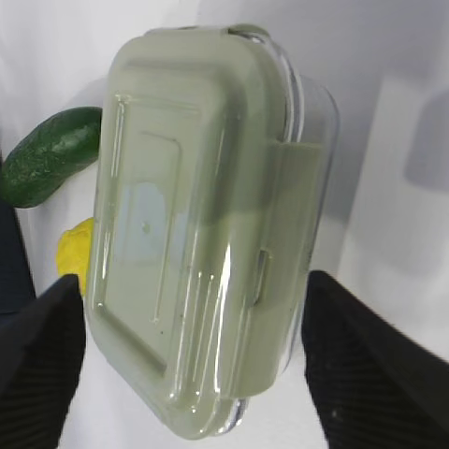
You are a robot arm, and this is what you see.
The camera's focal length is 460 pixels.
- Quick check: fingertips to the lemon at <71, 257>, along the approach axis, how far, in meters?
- Approximately 0.128m.
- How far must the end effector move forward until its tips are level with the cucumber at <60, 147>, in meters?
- 0.186m.
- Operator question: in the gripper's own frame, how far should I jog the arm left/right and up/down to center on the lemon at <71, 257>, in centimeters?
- Go 6.5cm left and 6.1cm down.
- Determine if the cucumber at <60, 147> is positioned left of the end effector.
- yes
